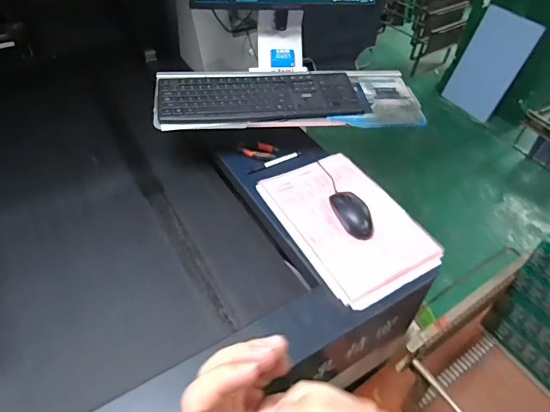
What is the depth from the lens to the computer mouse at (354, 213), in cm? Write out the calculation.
Edges: (338, 191), (368, 239)
Actual size across the line of sight ≈ 10.9 cm
Apparent size = √((368 - 338)² + (239 - 191)²) = 57 px
Focal length ≈ 430 px
Distance from the camera = focal length × actual size / apparent size = 430 × 10.9 / 57 = 82.2 cm
